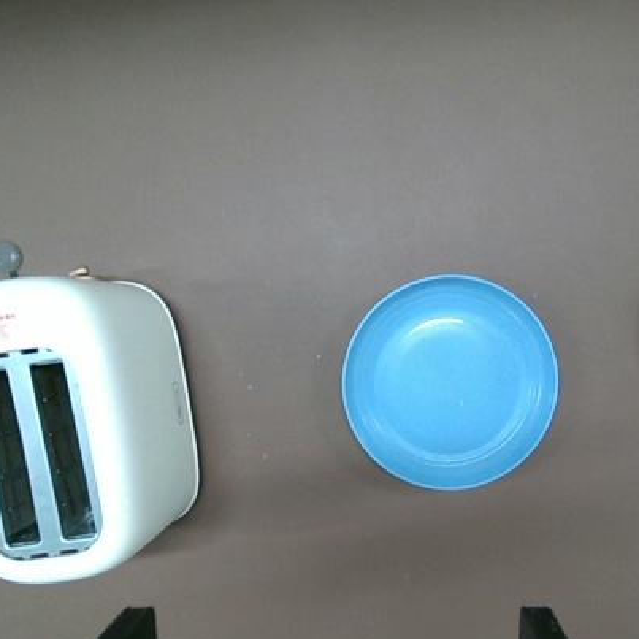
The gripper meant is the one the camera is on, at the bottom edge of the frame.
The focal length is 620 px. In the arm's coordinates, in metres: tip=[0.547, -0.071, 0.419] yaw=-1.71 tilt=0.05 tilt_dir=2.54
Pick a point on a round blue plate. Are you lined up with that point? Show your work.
Round blue plate: at (452, 381)
Going straight down, the gripper lands at: (378, 395)
Offset right in the image ≈ 0.070 m
Offset up in the image ≈ 0.012 m
Image right, in the arm's axes = (cos(yaw), sin(yaw)) = (cos(-1.71), sin(-1.71)) = (-0.139, -0.990)
Image up, in the arm's axes = (-sin(yaw), cos(yaw)) = (0.990, -0.139)
Move = offset right * image right + offset up * image up = 0.070 * (-0.139, -0.990) + 0.012 * (0.990, -0.139) = (0.002, -0.071) m
Target = tip + move = (0.547, -0.071) + (0.002, -0.071) = (0.549, -0.142) m
Distance to move = sqrt(0.002^2 + (-0.071)^2) = 0.071 m
Lined up (within 0.02 m)? 0.071 >= 0.02, so no
